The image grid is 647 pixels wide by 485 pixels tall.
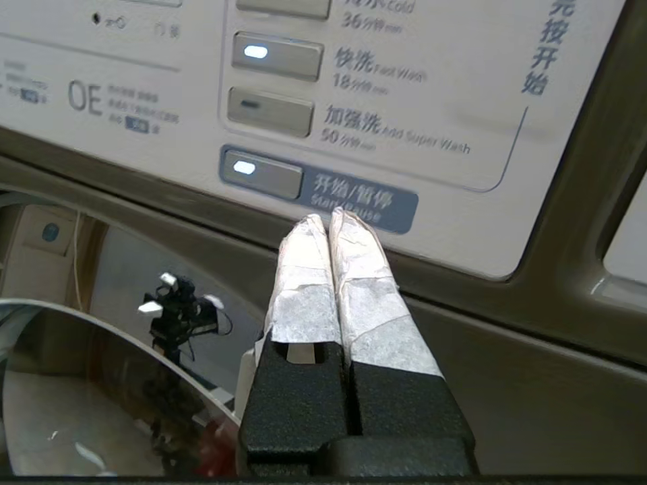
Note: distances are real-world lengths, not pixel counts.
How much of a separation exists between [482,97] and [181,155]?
0.370 feet

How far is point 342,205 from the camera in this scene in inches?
6.25

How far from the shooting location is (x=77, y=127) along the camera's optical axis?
0.612 feet

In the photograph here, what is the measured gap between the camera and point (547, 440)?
0.522 feet

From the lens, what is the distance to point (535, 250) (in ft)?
0.471

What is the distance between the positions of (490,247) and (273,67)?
0.095 meters

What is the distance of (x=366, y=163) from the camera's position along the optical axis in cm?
15.1

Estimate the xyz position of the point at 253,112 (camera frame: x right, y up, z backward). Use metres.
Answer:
(-0.026, 0.047, -0.157)

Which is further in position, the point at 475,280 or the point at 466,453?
the point at 475,280

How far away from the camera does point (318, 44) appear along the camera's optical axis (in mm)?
142

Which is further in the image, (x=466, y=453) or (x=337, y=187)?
(x=337, y=187)

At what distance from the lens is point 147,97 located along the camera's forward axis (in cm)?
16.9

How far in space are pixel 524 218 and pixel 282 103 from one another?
0.290ft

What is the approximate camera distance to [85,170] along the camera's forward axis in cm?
19.4

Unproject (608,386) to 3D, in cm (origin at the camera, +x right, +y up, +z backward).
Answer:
(9.3, -4.7, -14.9)

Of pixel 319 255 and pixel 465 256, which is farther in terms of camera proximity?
pixel 465 256

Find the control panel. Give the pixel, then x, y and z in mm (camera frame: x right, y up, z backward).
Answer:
(195, 87), at (-48, 58, -161)

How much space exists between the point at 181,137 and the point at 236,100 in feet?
0.098
